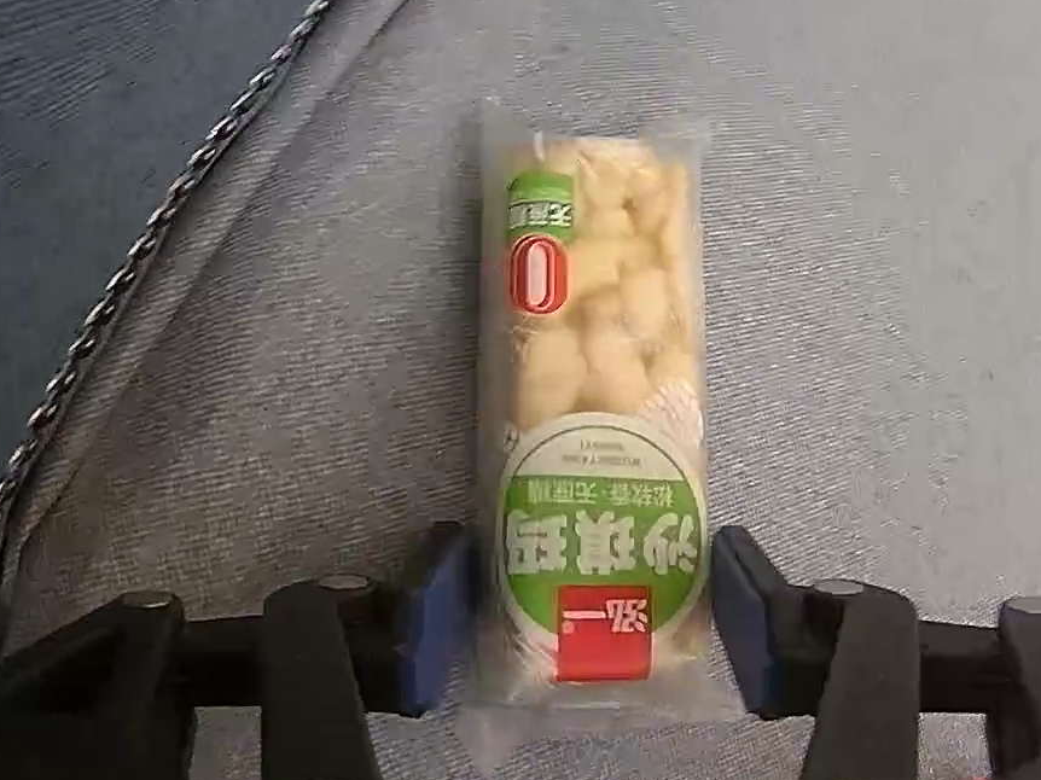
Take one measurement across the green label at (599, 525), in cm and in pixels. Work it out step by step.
Actual span ≈ 3.4 cm
Edges: (500, 525), (704, 525)
Span in pixels = 704 - 500 = 204 px
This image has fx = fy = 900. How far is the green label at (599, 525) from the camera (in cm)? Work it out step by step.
Depth = focal length * actual span / span in pixels = 900 * 3.4 / 204 = 15.0 cm
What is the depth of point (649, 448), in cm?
14.9
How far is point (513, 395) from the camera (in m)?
0.15
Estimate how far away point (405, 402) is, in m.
0.17
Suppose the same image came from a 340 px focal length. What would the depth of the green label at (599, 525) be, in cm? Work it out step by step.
Depth = focal length * actual span / span in pixels = 340 * 3.4 / 204 = 5.7 cm
